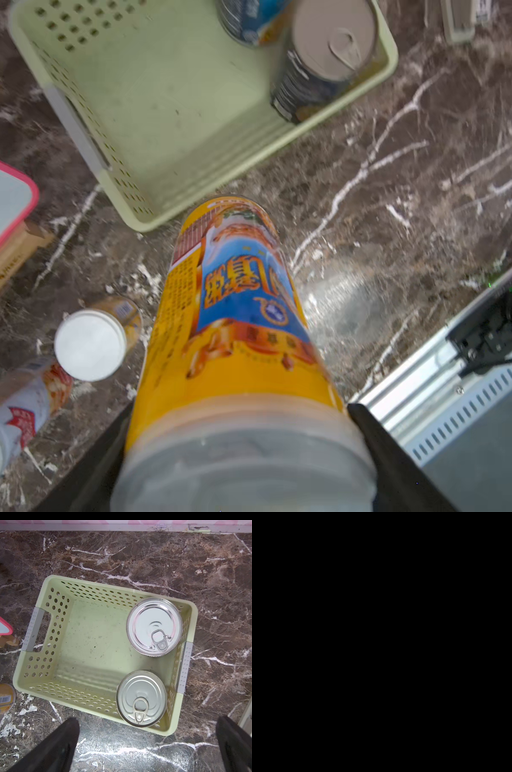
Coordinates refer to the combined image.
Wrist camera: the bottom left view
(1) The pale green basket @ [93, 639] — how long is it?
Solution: 301 mm
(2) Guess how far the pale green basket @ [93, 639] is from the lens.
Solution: 341 mm
